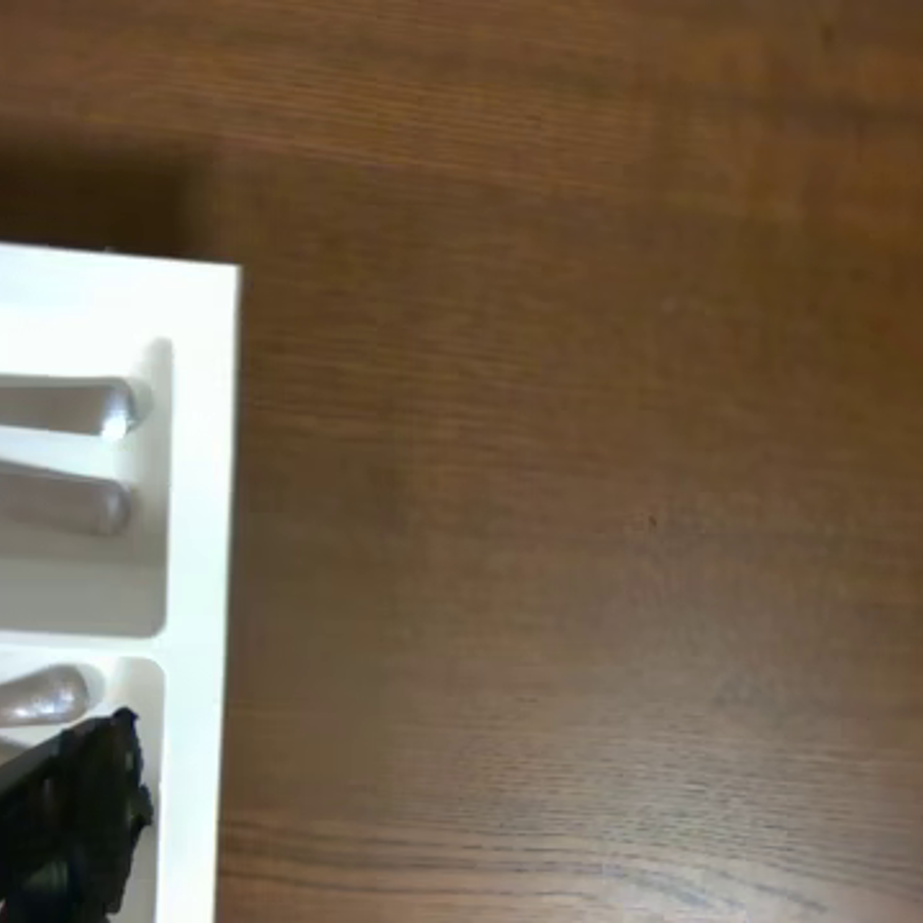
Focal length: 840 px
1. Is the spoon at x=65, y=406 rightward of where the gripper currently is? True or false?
False.
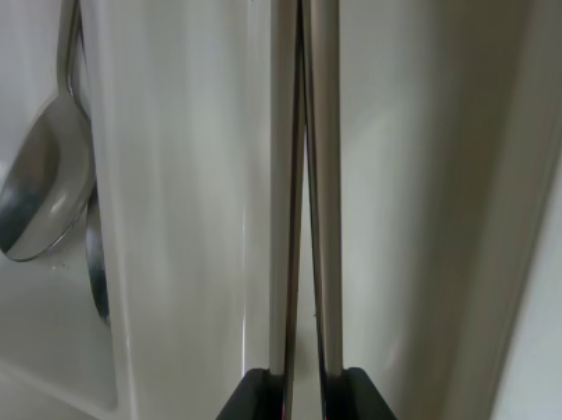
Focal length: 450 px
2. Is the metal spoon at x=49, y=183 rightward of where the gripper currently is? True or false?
False.
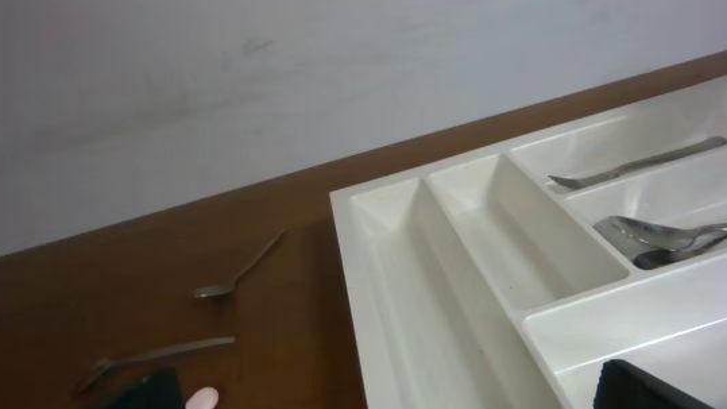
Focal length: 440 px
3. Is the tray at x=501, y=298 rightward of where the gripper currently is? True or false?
True.
